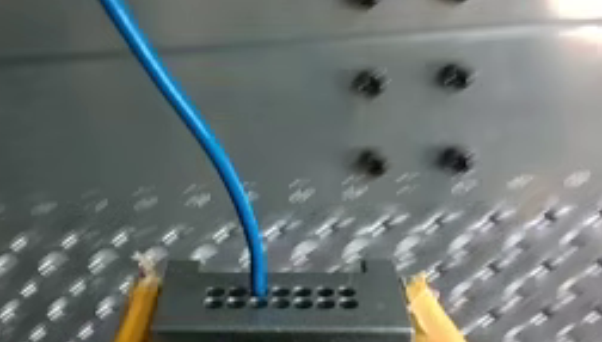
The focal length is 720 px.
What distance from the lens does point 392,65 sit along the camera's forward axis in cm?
25.6

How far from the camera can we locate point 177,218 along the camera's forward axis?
10.72 inches

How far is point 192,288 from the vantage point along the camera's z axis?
120 mm

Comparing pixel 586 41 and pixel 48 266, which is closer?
pixel 586 41

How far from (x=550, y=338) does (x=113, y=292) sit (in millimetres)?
173

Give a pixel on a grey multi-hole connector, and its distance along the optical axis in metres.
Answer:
[283, 326], 0.109 metres

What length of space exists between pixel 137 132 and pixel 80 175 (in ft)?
0.093

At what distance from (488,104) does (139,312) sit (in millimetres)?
175

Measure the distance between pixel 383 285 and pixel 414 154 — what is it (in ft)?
0.486

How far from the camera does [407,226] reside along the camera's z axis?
27.2 cm

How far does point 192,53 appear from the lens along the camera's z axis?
0.255 metres

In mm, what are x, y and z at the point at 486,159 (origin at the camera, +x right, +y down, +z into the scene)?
(67, -4, 265)

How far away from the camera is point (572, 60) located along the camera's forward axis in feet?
0.838

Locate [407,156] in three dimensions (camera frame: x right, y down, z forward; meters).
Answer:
(0.039, -0.005, 0.265)

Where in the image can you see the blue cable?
[151,63]

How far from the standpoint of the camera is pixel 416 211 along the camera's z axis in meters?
0.271

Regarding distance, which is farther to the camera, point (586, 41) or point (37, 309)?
point (37, 309)

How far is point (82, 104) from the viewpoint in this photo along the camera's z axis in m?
0.261

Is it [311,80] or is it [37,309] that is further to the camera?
[37,309]
